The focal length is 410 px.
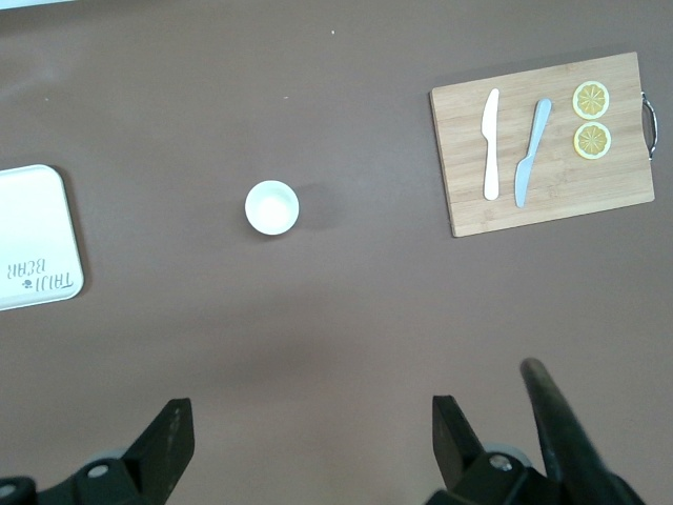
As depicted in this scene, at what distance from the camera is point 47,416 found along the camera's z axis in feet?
2.236

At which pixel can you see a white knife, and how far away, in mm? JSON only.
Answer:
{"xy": [490, 144], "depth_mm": 636}

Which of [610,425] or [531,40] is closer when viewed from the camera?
[531,40]

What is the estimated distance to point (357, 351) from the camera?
67.4 centimetres

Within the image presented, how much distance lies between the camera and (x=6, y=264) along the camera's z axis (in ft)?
2.169

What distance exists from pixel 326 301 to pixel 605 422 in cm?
51.6

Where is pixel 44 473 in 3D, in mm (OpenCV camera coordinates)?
(-501, 374, 688)

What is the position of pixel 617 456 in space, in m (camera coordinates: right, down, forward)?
(0.475, 0.344, 0.687)

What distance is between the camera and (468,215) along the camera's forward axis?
647mm

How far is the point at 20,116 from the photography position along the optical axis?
0.648m

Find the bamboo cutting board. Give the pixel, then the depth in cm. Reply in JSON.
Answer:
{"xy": [544, 142], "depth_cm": 63.8}

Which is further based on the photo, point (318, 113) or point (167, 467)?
point (318, 113)

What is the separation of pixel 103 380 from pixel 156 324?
133mm

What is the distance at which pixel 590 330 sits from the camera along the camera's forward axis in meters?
0.672

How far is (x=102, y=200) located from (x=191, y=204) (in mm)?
147

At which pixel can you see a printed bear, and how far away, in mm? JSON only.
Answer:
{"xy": [27, 284], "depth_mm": 663}

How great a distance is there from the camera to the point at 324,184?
65.5 centimetres

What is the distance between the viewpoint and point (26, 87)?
644 mm

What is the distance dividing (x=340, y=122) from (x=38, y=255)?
0.538 metres

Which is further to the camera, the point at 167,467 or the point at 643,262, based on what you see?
the point at 643,262
